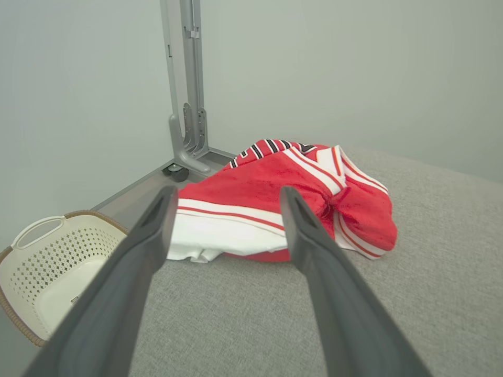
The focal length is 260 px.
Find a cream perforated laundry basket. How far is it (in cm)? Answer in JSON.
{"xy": [44, 270], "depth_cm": 58.6}
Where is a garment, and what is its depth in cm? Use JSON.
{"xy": [228, 221], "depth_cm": 24.4}
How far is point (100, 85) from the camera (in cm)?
63.0
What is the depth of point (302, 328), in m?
0.195
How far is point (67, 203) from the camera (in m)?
0.655
